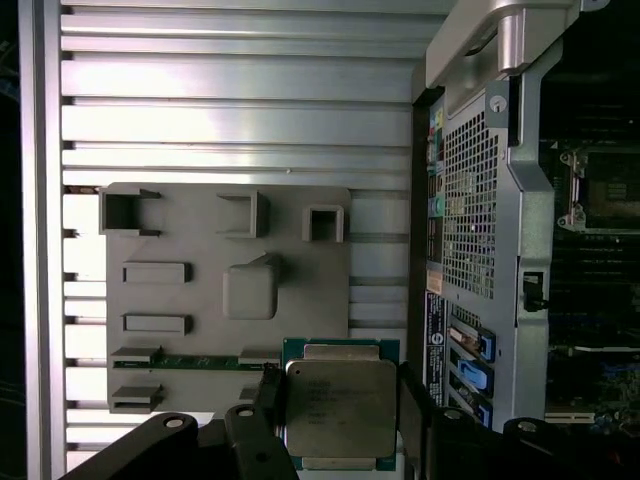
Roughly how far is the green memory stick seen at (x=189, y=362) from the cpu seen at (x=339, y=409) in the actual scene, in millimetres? 230 mm
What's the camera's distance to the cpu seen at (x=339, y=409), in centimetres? 15.0 cm
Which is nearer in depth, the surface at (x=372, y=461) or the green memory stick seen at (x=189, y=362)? the surface at (x=372, y=461)
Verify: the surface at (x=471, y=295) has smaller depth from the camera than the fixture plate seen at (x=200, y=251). yes
